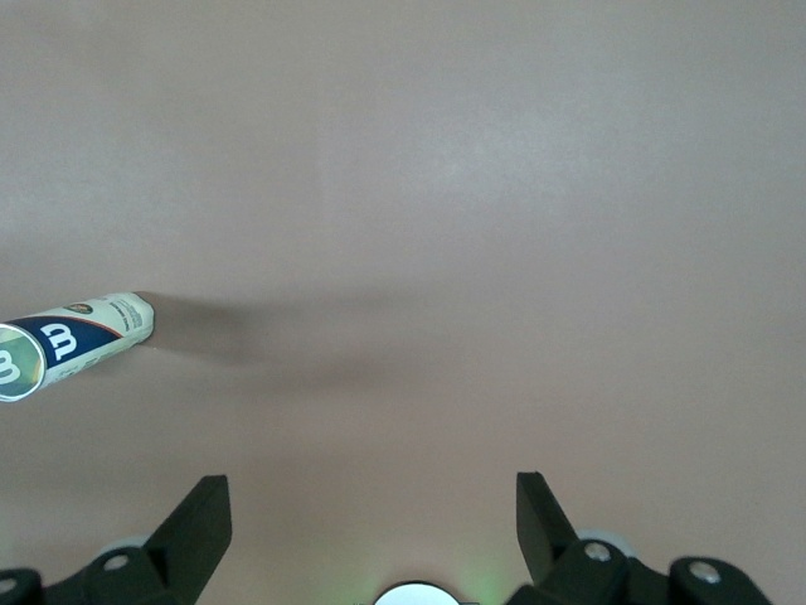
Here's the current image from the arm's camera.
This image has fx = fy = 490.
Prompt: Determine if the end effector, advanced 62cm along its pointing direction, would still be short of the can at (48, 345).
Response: no

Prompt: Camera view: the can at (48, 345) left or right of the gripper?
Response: left

